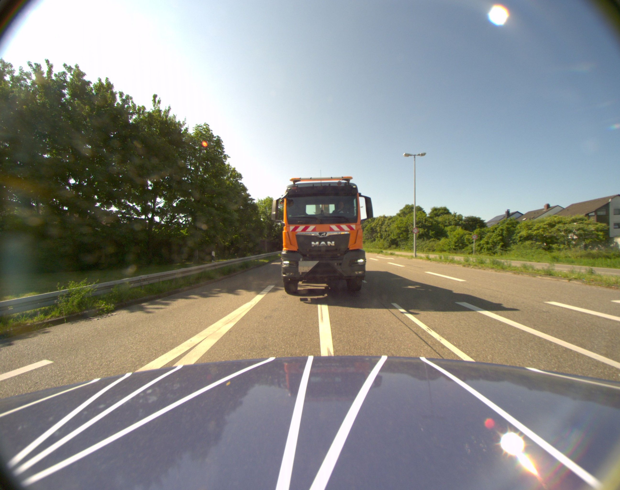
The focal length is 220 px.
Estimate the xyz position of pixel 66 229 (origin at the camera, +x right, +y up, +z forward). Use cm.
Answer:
(-1239, 89, 1101)

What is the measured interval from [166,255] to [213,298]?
53.2ft

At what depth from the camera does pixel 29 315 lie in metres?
4.86

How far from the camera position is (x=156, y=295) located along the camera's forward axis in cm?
716

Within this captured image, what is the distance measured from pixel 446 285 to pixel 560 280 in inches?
156

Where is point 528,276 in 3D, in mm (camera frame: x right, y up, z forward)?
(9084, -1206, 9084)

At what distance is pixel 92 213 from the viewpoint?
13.3 metres

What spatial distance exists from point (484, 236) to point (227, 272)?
35.7 meters

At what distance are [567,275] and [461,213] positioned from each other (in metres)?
57.6

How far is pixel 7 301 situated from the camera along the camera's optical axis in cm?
654

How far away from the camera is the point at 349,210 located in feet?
24.3

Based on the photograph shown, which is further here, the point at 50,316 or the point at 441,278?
the point at 441,278

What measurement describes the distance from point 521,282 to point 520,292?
84.2 inches

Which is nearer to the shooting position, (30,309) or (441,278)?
(30,309)

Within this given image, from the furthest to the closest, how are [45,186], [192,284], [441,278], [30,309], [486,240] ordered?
[486,240]
[45,186]
[441,278]
[192,284]
[30,309]

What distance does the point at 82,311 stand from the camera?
549 cm

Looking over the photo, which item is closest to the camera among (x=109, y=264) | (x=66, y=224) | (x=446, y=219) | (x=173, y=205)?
(x=66, y=224)

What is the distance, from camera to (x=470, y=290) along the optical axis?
7465 mm

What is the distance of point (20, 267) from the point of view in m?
13.1

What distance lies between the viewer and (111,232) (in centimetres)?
1250

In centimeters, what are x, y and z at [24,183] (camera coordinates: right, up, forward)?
(-1360, 303, 1034)

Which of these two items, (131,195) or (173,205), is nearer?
(131,195)

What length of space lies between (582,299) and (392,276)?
6013mm
